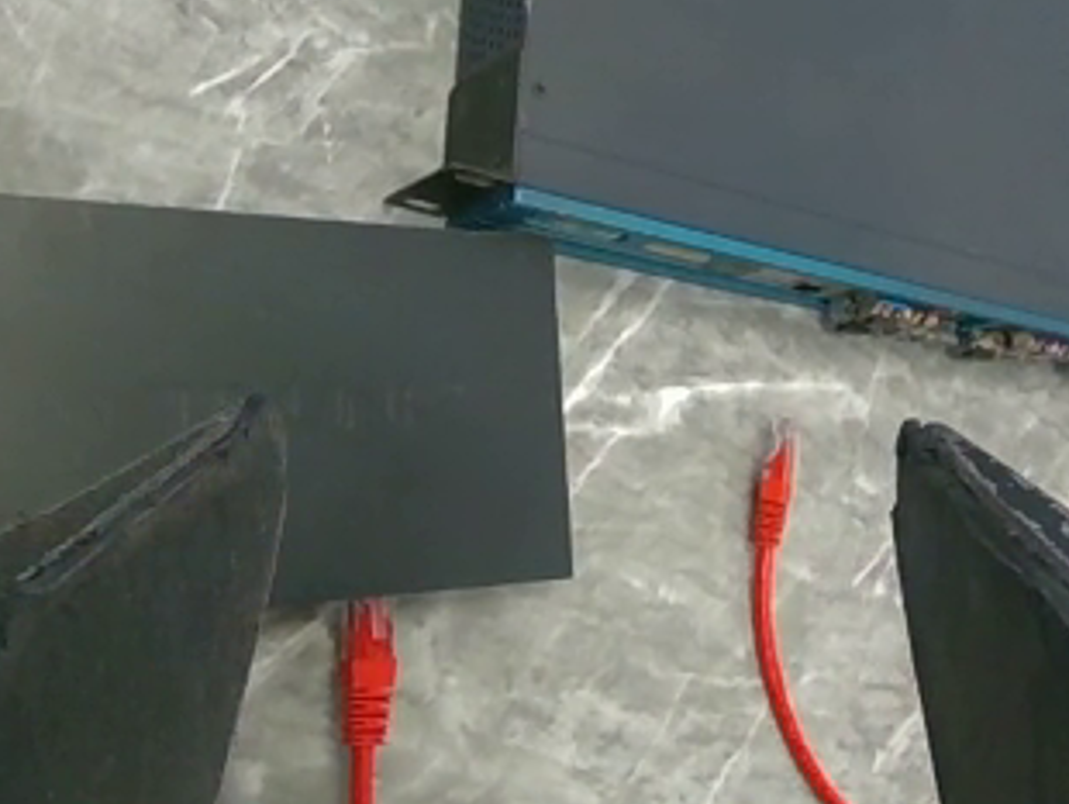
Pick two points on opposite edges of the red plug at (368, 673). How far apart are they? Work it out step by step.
Real size ≈ 3.7 cm
Edge pixels: (368, 602), (368, 747)
Apparent size = 747 − 602 = 145 px
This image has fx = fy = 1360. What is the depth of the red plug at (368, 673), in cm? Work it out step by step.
Distance = focal length × real size / apparent size = 1360 × 3.7 / 145 = 34.7 cm
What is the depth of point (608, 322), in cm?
43.9
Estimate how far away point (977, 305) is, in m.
0.48
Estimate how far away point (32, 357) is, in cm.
31.0
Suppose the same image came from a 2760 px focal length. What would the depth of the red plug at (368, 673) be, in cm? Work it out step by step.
Distance = focal length × real size / apparent size = 2760 × 3.7 / 145 = 70.4 cm
